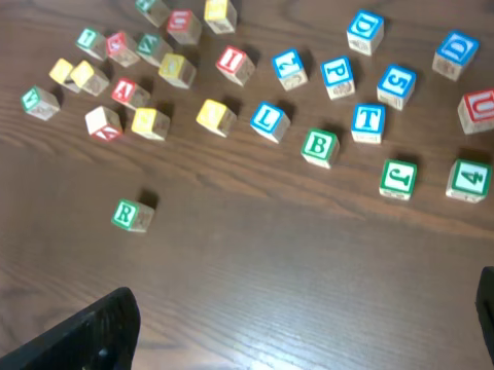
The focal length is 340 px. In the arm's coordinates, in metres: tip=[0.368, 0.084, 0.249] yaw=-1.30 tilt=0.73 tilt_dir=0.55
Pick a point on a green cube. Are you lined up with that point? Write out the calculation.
Green cube: at (398, 174)
Going straight down, the gripper lands at: (358, 284)
Error right in the image ~ 0.045 m
Error up in the image ~ 0.102 m
Image right, in the arm's axes = (cos(yaw), sin(yaw)) = (cos(-1.30), sin(-1.30)) = (0.267, -0.964)
Image up, in the arm's axes = (-sin(yaw), cos(yaw)) = (0.964, 0.267)
Move = error right * image right + error up * image up = 0.045 * (0.267, -0.964) + 0.102 * (0.964, 0.267) = (0.110, -0.016) m
Target = tip + move = (0.368, 0.084) + (0.110, -0.016) = (0.478, 0.068) m
Length of the move = sqrt(0.110**2 + (-0.016)**2) = 0.111 m
Lined up (within 0.02 m)? 0.111 >= 0.02, so no
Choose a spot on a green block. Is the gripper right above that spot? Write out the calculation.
Green block: at (125, 216)
Going straight down, the gripper lands at: (358, 284)
Error right in the image ~ -0.262 m
Error up in the image ~ 0.074 m
Image right, in the arm's axes = (cos(yaw), sin(yaw)) = (cos(-1.30), sin(-1.30)) = (0.267, -0.964)
Image up, in the arm's axes = (-sin(yaw), cos(yaw)) = (0.964, 0.267)
Move = error right * image right + error up * image up = -0.262 * (0.267, -0.964) + 0.074 * (0.964, 0.267) = (0.001, 0.272) m
Target = tip + move = (0.368, 0.084) + (0.001, 0.272) = (0.369, 0.356) m
Length of the move = sqrt(0.001**2 + 0.272**2) = 0.272 m
Lined up (within 0.02 m)? 0.272 >= 0.02, so no
